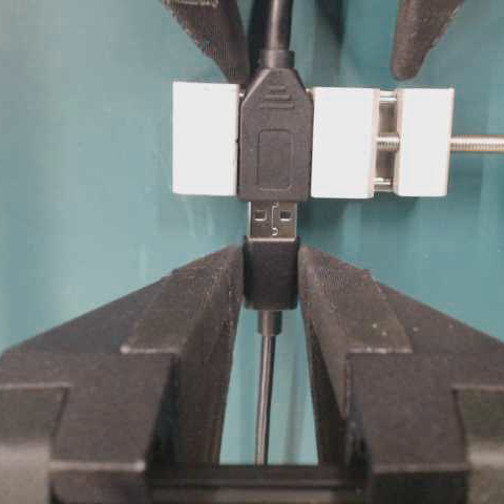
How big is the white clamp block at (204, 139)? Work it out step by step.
True size ≈ 2.8 cm
Edges: (203, 195), (206, 82)
Size in the image = √((206 - 203)² + (195 - 82)²) = 113 px
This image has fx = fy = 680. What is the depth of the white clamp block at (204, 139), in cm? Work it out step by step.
Distance = focal length · true size / size in the image = 680 · 2.8 / 113 = 16.8 cm
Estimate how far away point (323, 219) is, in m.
0.18
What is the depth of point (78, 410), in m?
0.07
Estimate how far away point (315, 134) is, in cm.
17.0
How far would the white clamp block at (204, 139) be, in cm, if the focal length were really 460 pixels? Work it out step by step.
Distance = focal length · true size / size in the image = 460 · 2.8 / 113 = 11.4 cm
